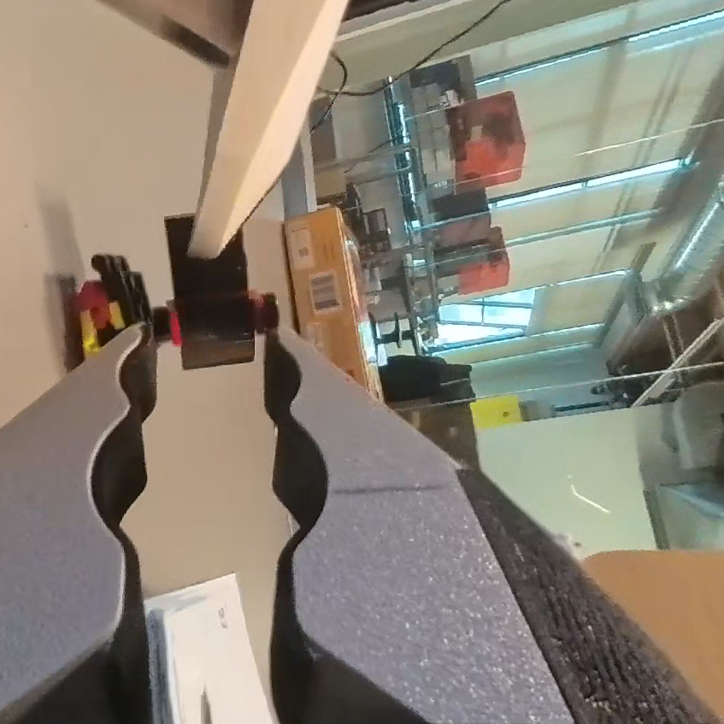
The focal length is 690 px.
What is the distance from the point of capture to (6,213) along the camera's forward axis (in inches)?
6.55

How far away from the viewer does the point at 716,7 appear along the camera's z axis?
4.429 meters

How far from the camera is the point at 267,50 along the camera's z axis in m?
0.114

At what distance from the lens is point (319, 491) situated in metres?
0.093

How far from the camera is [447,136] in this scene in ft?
12.512

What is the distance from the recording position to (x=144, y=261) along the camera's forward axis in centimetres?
25.5

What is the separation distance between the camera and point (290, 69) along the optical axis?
117mm

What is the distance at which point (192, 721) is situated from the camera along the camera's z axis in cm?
21.4
